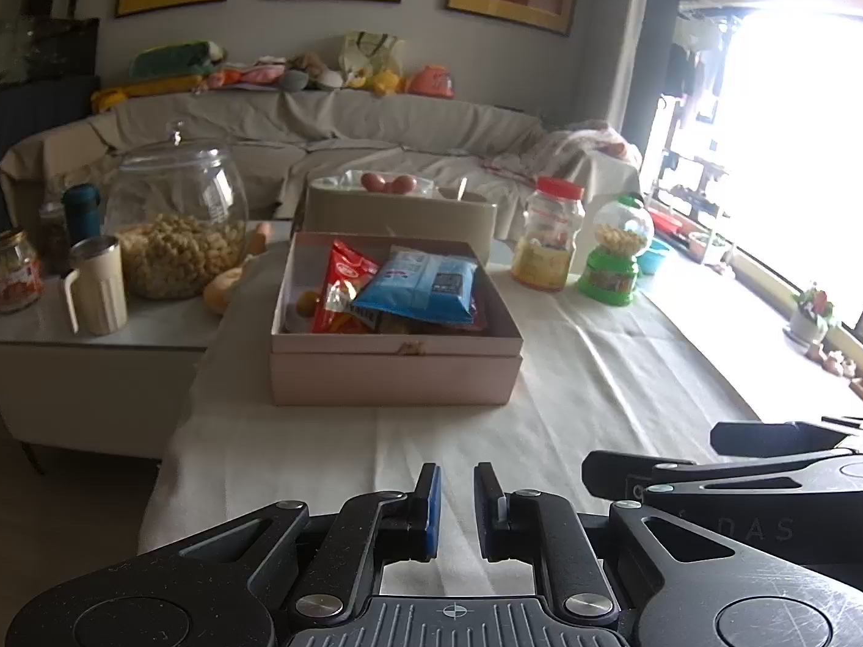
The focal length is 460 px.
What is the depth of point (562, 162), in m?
1.674
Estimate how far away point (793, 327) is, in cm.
219.0
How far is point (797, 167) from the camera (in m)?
2.255
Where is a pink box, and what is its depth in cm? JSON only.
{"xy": [314, 368], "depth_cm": 33.3}
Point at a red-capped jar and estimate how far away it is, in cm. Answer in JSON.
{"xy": [554, 212], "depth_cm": 56.7}
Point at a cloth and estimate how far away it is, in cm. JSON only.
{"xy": [612, 379], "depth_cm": 45.6}
